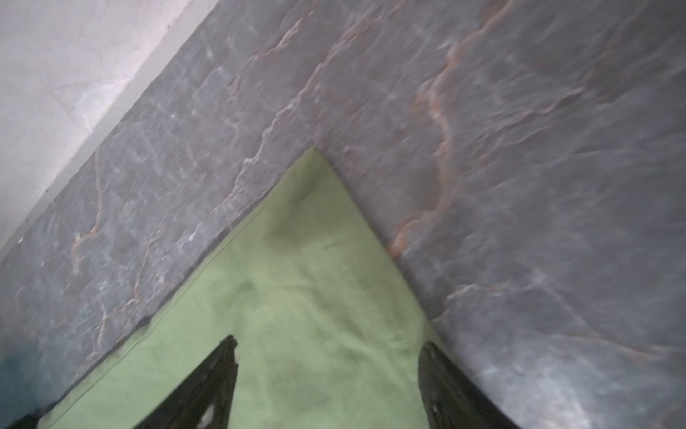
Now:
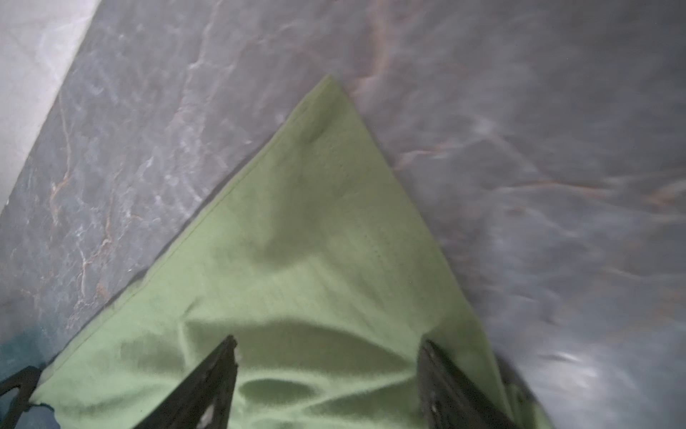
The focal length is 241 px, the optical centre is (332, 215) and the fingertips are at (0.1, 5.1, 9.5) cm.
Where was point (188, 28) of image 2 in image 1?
[246, 125]
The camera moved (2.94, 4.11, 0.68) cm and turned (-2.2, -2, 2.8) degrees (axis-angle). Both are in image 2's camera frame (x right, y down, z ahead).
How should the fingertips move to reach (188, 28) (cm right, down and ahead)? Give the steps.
In image 1: (246, 125)
Lens distortion: small
Corrected for the turn = (246, 125) rotated by (2.2, 2, -2.8) degrees = (250, 120)
Parallax in y = 120 - 28 = 92 px
Pixels from centre = 120 - 215 = -95 px
Depth = (focal length · move down - pixels from centre · move ahead) / parallax = (241 · 4.11 - (-95) · 0.68) / 92 = (990.51 - (-64.6)) / 92 = 1055.11 / 92 = 11.5 cm
Right of the camera ≈ -6.9 cm
Down from the camera ≈ -8.4 cm
Offset = (right, down, depth) - fingertips = (-6.9, -8.4, 11.5) - (0.1, 5.1, 9.5) = (-7.0, -13.5, 2.0) cm
Between the fingers? no
